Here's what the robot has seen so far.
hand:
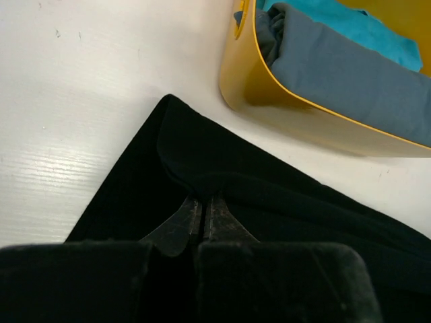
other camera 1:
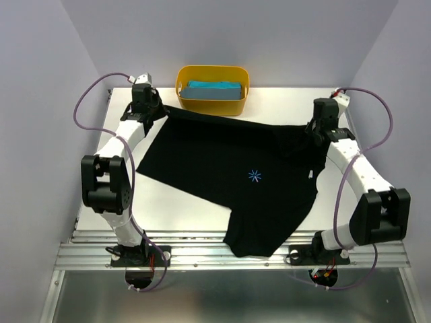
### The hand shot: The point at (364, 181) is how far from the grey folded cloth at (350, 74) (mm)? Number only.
196

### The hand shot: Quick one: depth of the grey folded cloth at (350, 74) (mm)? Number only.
243

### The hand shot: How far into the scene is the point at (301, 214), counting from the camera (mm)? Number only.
276

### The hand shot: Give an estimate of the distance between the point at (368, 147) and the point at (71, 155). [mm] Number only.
325

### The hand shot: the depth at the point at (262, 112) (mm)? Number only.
267

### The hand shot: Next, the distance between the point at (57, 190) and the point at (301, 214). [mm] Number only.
241

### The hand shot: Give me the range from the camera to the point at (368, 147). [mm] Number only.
311

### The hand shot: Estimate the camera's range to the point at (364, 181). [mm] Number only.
381

